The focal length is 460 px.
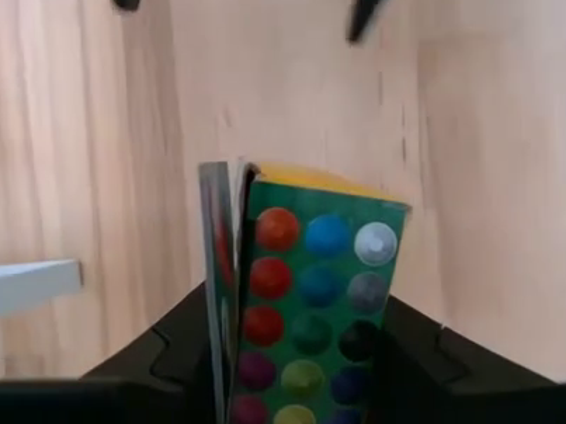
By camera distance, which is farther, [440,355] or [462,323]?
[462,323]

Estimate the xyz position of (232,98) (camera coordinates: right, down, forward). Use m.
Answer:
(-0.024, -0.053, 0.213)

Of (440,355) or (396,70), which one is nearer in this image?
(440,355)

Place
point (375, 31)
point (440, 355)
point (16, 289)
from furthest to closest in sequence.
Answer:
1. point (375, 31)
2. point (16, 289)
3. point (440, 355)

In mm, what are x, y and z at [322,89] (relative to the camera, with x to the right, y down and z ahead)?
(17, -55, 206)

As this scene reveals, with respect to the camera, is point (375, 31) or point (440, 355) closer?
point (440, 355)

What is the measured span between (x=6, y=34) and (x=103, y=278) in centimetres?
14.5

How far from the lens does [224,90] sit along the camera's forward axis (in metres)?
0.214

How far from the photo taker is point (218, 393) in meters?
0.071

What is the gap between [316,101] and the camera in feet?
0.677

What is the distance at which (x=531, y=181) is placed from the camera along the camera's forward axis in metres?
0.192

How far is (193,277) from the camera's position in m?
0.219

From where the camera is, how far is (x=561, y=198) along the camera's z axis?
0.190 metres

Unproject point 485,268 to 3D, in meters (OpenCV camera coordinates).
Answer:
(0.083, 0.024, 0.195)

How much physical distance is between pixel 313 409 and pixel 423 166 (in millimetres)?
144

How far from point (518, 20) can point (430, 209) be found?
8.3cm

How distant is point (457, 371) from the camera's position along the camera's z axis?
6.3 centimetres

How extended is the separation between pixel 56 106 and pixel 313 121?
0.447 ft

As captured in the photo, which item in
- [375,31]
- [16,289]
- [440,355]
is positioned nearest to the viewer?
[440,355]

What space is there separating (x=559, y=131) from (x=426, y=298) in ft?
0.278

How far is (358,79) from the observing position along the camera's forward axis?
203 mm

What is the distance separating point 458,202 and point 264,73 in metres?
0.102

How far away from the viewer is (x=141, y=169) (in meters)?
0.222
